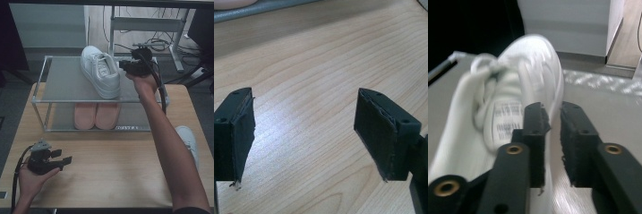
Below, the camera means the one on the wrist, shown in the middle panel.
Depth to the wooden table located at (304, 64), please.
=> 21.5cm
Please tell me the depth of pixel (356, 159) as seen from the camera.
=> 18.0cm
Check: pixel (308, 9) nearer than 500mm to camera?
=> yes
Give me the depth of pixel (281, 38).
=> 22.2cm
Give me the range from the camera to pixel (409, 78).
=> 27.3cm
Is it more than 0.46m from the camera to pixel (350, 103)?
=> no
